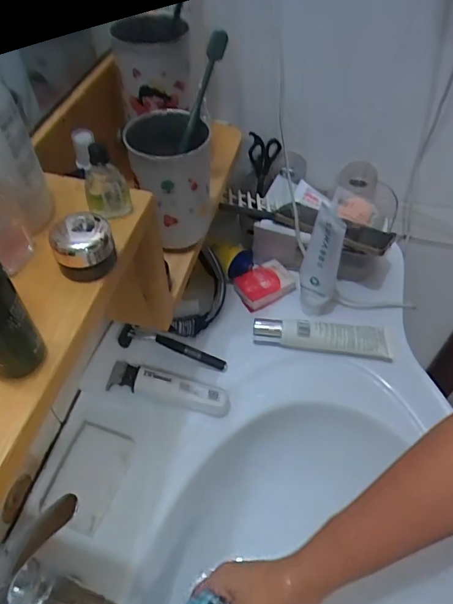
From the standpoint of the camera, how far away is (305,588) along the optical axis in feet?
1.312

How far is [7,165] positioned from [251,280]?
0.445 m

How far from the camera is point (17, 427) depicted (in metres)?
0.216

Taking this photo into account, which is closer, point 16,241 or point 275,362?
point 16,241

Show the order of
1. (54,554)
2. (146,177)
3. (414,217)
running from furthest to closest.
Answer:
(414,217)
(54,554)
(146,177)

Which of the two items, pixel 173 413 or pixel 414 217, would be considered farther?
pixel 414 217

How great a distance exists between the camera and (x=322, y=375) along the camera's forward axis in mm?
601

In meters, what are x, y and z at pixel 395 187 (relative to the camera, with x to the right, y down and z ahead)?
(0.409, -0.279, 1.116)

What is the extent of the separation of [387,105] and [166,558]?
729 millimetres

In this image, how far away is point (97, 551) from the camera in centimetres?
46.3

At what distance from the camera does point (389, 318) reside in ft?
2.081

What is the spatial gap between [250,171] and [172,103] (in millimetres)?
278

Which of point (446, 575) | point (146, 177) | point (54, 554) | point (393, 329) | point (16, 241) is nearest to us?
point (16, 241)

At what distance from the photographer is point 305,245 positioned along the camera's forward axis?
65.2 cm

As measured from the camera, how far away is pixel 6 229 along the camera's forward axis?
0.263m

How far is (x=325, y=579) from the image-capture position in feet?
1.304

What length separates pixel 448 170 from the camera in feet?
2.165

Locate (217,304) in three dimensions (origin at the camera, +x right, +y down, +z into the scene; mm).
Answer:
(-12, 3, 616)

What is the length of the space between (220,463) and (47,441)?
0.666 feet

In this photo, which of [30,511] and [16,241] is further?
[30,511]

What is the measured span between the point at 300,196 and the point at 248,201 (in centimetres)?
8.5

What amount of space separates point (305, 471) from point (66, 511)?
31.7cm

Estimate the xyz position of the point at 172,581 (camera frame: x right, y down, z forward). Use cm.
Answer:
(-6.0, 31.1, 51.3)
